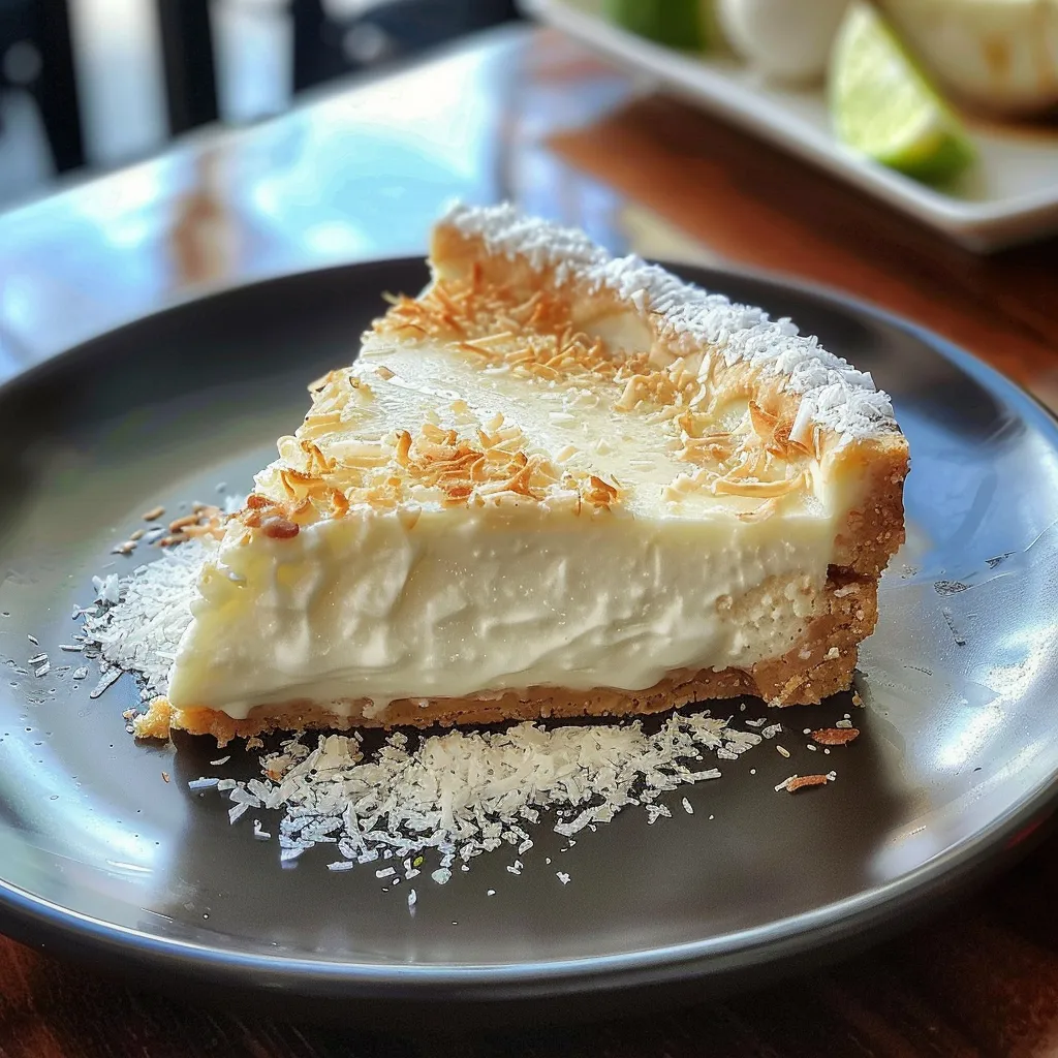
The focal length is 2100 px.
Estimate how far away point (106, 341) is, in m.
0.391
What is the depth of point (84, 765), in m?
0.309
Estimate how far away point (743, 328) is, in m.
0.354
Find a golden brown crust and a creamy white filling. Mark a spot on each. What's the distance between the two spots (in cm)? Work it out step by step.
Golden brown crust: at (684, 687), depth ~ 33.0 cm
Creamy white filling: at (492, 604), depth ~ 32.5 cm
Offset across the image ~ 3.3 cm
Depth offset = 33.0 - 32.5 = 0.5 cm
Total distance = sqrt(offset across the image**2 + depth offset**2) = sqrt(3.3**2 + 0.5**2) = 3.3 cm
